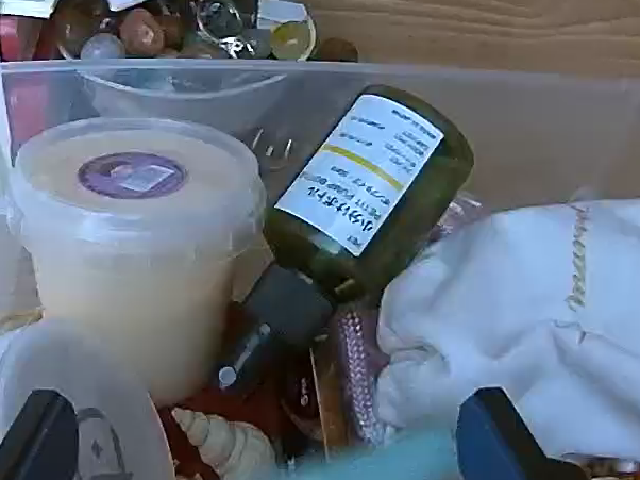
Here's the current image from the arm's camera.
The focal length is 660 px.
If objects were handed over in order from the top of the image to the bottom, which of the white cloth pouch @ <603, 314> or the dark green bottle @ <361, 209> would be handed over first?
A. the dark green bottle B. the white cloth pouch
A.
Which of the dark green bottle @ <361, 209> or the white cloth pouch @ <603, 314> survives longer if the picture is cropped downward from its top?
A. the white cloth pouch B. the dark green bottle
A.
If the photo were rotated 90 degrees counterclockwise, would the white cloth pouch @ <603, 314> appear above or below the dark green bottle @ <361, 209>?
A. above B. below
A.
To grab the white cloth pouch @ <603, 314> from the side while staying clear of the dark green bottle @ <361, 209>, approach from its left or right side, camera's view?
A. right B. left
A.
